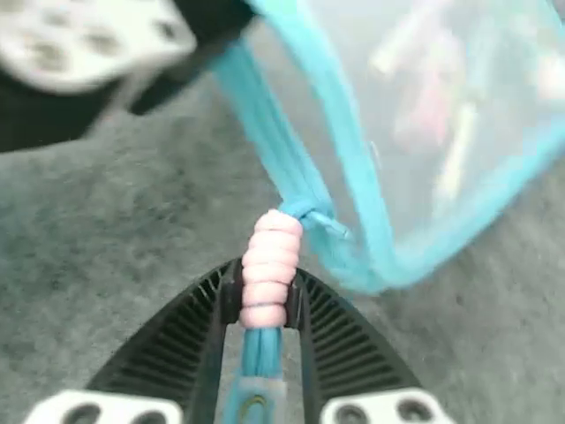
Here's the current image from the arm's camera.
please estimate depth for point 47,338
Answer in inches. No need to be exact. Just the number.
7
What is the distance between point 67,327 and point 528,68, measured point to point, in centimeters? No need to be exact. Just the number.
29
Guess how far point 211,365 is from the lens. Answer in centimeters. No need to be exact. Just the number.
9
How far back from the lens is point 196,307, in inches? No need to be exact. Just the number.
4
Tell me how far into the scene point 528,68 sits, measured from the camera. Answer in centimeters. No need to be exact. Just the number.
24
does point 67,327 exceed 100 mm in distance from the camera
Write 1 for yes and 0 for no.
1
